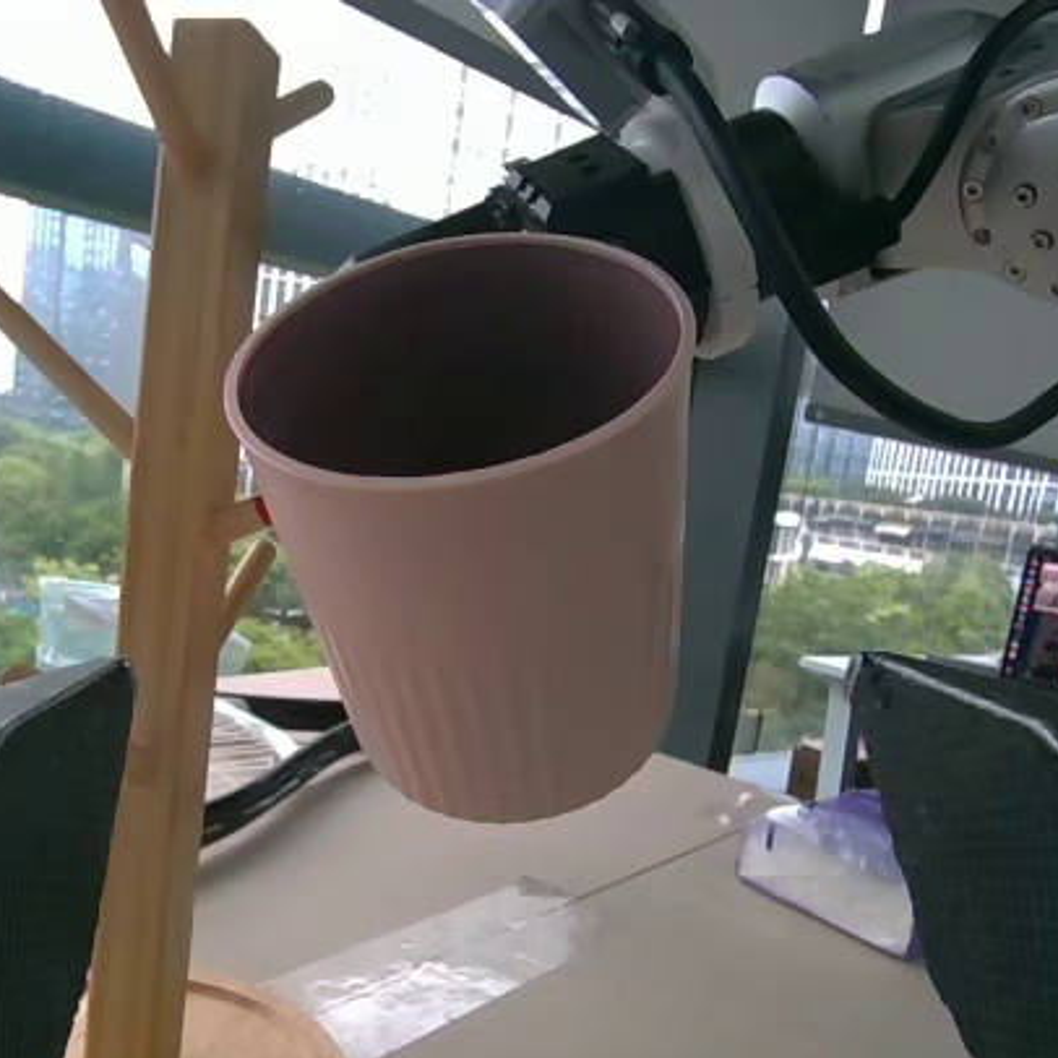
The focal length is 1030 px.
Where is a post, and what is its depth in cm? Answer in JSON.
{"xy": [207, 214], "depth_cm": 21.8}
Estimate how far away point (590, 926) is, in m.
0.436
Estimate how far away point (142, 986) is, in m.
0.258
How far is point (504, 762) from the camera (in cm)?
18.8
